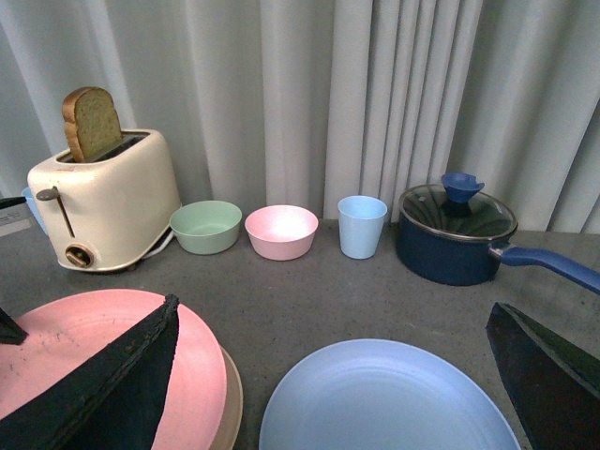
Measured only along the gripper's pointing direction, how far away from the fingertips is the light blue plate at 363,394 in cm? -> 17.1
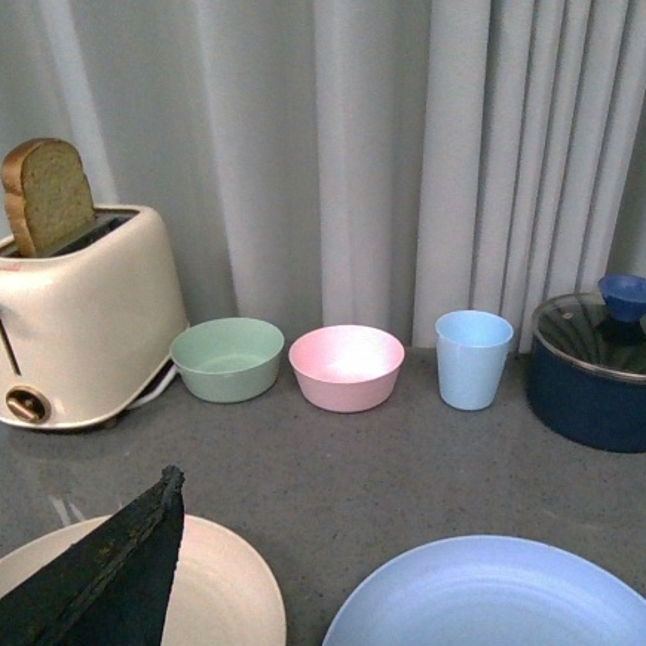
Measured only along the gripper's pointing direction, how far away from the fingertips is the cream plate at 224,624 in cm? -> 16.8
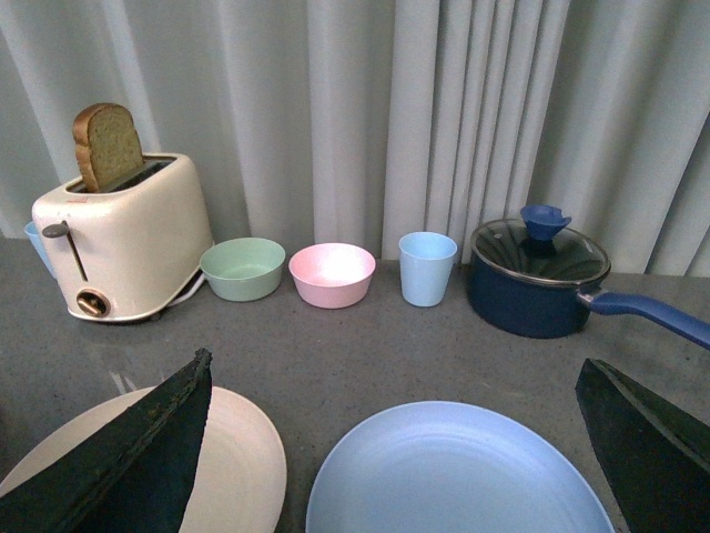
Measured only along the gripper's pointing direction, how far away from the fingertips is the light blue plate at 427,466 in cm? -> 17.2
